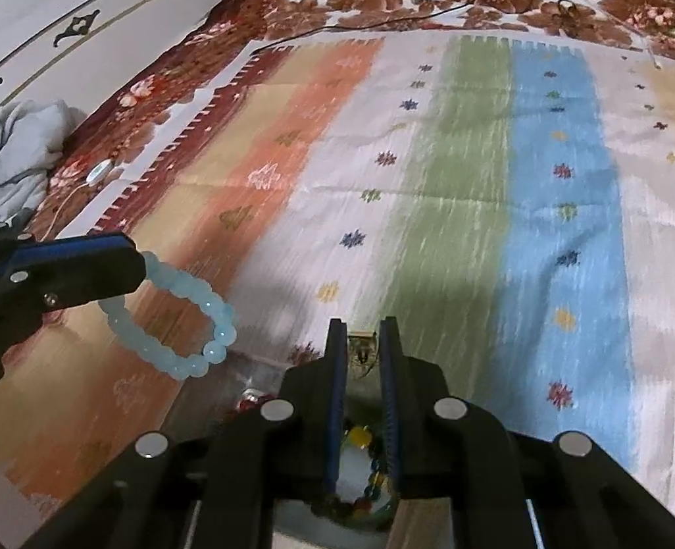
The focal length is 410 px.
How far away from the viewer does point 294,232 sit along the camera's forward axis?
1.266ft

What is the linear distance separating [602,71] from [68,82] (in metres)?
1.066

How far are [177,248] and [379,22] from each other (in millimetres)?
600

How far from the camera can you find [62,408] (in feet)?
0.993

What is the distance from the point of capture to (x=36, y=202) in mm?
523

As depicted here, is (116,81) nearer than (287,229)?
No

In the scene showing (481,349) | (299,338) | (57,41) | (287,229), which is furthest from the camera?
(57,41)

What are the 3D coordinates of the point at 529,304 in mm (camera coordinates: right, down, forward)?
(146, 25, 284)

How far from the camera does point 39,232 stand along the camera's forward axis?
0.477 meters

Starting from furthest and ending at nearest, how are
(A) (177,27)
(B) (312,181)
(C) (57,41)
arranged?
(A) (177,27), (C) (57,41), (B) (312,181)

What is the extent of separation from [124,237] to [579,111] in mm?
502

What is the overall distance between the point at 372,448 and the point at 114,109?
2.630 feet

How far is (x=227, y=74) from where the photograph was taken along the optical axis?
680 mm

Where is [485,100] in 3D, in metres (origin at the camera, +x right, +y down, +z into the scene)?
(0.188, -0.221, 0.459)

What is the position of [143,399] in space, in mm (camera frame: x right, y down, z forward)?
(-161, 106, 297)

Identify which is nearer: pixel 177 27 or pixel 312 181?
pixel 312 181

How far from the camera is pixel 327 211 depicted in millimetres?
395

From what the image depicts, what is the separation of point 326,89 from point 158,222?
1.009 ft

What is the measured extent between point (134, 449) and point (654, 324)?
332 millimetres

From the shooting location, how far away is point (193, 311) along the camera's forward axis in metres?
0.345

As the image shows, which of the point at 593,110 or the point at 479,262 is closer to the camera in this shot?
the point at 479,262

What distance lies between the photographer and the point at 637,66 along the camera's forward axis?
44.9cm

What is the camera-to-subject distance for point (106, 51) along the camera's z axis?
29.85 inches
